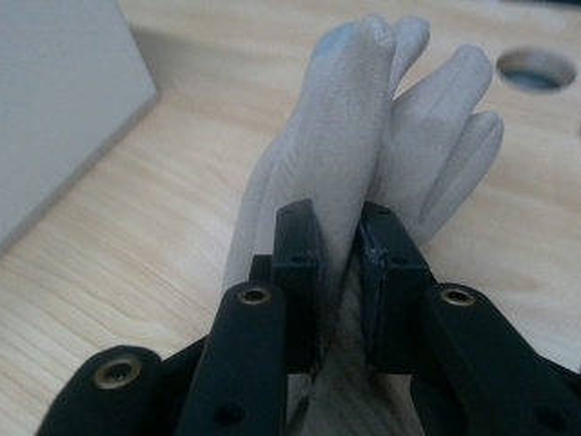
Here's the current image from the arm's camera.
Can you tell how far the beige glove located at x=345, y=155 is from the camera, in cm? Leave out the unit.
10.2
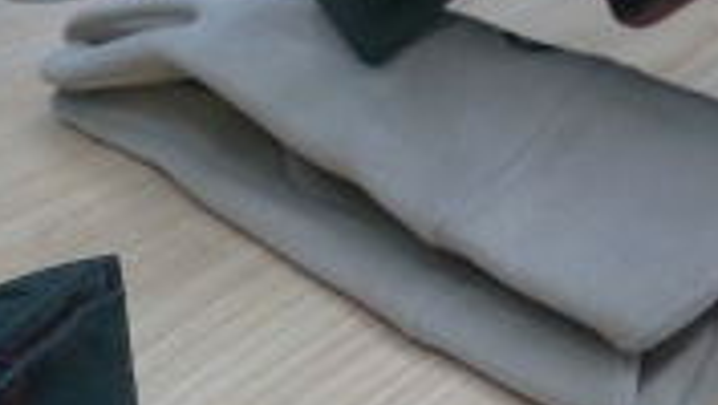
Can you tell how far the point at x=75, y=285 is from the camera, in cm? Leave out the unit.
8.5
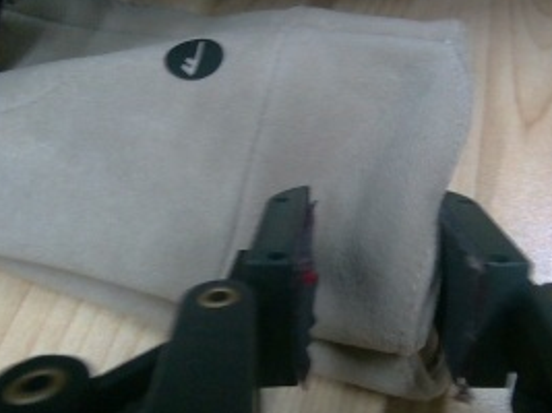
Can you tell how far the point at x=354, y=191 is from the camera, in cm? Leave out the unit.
10.7
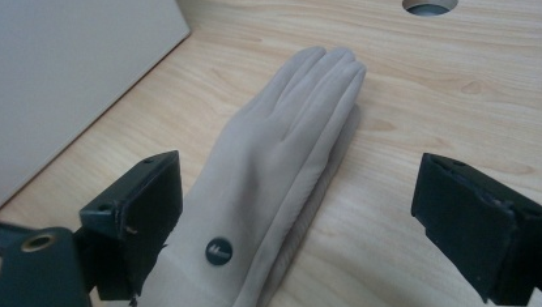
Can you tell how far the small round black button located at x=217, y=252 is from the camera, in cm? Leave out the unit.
16.2
